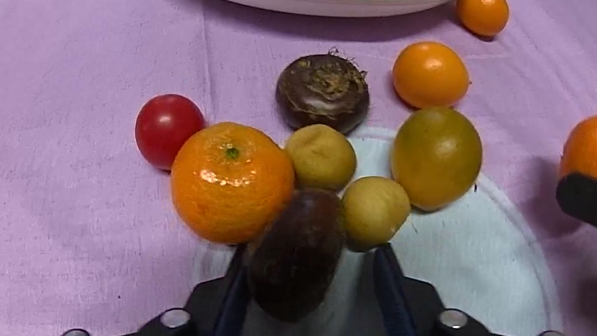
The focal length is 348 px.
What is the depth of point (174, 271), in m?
0.118
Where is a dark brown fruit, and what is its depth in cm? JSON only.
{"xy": [296, 253], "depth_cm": 9.1}
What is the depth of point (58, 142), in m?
0.137
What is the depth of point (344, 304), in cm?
11.9
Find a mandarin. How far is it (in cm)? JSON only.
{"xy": [232, 183], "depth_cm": 10.6}
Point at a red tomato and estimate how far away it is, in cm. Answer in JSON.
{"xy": [169, 129], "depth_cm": 12.1}
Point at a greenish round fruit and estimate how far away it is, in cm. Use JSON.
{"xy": [436, 158], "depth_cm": 12.2}
